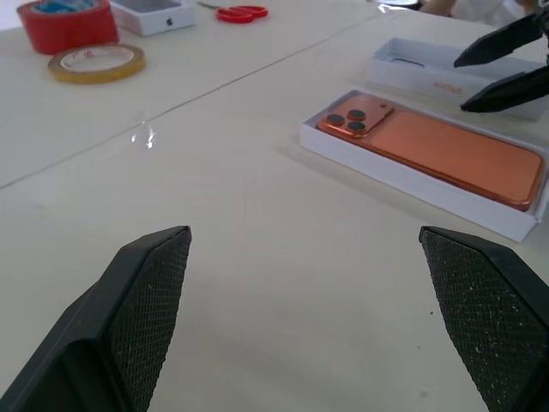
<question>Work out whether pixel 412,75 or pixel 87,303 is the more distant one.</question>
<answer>The farther one is pixel 412,75.</answer>
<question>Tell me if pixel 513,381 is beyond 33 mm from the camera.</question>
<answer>yes</answer>
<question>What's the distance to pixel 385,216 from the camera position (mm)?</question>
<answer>230 mm from the camera.</answer>
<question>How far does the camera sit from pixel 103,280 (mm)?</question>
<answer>That's 66 mm.</answer>
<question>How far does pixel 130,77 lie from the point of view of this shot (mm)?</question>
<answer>386 mm.</answer>
